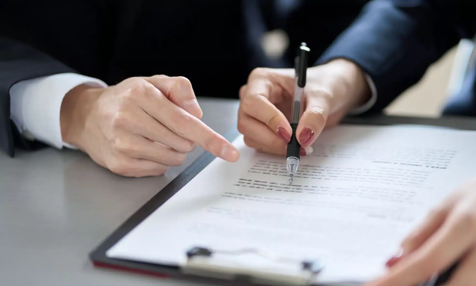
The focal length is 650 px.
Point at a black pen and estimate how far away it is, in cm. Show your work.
Position in the image: (296, 111)
Endpoints: (290, 183), (303, 43)
Apparent size = √((303 − 290)² + (183 − 43)²) = 141 px
Physical size ≈ 13.0 cm
Distance = focal length × physical size ÷ apparent size = 650 × 13.0 ÷ 141 = 59.9 cm
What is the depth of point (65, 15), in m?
0.763
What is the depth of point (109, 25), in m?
0.827
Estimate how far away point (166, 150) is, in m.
0.552
